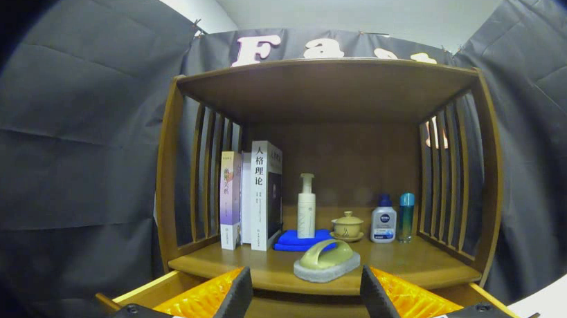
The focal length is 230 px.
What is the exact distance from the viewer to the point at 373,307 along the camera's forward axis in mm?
95

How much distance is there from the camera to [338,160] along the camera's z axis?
2.059ft

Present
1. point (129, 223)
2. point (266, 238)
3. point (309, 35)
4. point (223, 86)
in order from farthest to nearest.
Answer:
point (309, 35), point (129, 223), point (266, 238), point (223, 86)

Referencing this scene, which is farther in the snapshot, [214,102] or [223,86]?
[214,102]

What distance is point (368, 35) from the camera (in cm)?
136.8

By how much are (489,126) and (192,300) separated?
42.8cm

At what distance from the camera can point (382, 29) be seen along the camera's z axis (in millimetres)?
2117

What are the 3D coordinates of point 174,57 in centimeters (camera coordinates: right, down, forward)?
(-68.9, -73.5, 115.0)

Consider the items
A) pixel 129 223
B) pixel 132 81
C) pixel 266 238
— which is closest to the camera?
pixel 266 238

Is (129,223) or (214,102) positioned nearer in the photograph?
(214,102)

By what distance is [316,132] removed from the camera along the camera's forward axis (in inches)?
25.82

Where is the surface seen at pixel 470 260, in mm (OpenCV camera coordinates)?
(313, 191, 247)

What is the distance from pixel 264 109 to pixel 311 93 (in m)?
0.146

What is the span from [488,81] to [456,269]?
4.544 feet

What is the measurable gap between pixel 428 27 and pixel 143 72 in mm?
2960

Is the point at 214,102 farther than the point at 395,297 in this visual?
Yes

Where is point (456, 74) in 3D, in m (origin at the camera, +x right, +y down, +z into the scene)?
(0.284, -0.179, 0.277)

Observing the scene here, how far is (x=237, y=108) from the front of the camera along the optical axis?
53.5cm

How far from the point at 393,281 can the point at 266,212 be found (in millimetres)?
372

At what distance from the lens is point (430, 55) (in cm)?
131.1

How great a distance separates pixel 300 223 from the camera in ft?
1.692

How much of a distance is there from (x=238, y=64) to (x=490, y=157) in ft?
4.466

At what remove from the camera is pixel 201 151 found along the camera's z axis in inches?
19.44
